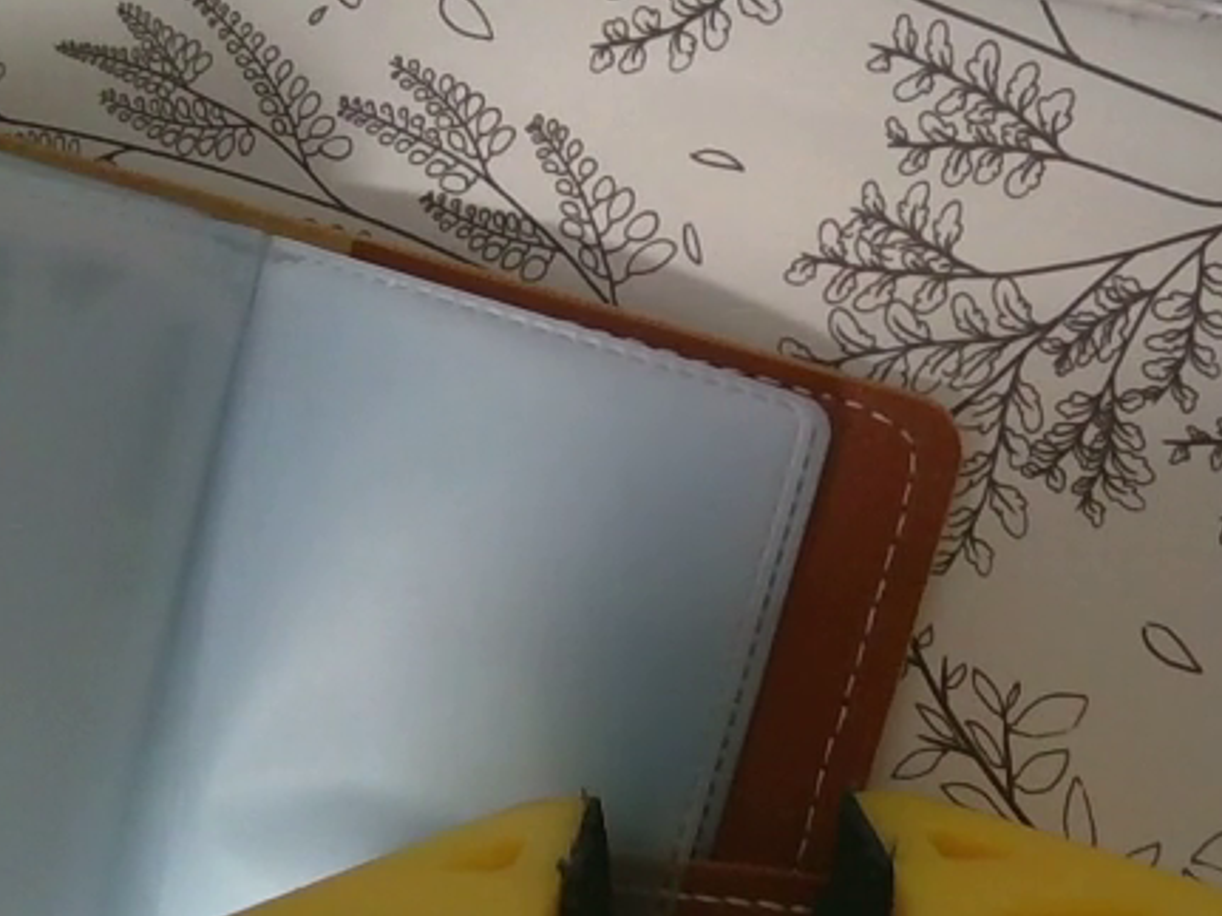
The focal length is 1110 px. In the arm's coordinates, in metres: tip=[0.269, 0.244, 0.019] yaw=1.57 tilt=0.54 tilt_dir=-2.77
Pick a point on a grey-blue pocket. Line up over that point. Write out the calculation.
Grey-blue pocket: at (477, 565)
Where the gripper would land: (733, 830)
Gap right in the image ≈ -0.023 m
Gap up in the image ≈ 0.024 m
Image right, in the arm's axes = (cos(yaw), sin(yaw)) = (cos(1.57), sin(1.57)) = (0.001, 1.000)
Image up, in the arm's axes = (-sin(yaw), cos(yaw)) = (-1.000, 0.001)
Move = gap right × image right + gap up × image up = -0.023 × (0.001, 1.000) + 0.024 × (-1.000, 0.001) = (-0.024, -0.023) m
New position = tip + move = (0.269, 0.244) + (-0.024, -0.023) = (0.245, 0.221) m
Distance to move = √((-0.024)² + (-0.023)²) = 0.033 m
Lined up before the move (within 0.02 m)? 0.033 ≥ 0.02, so no
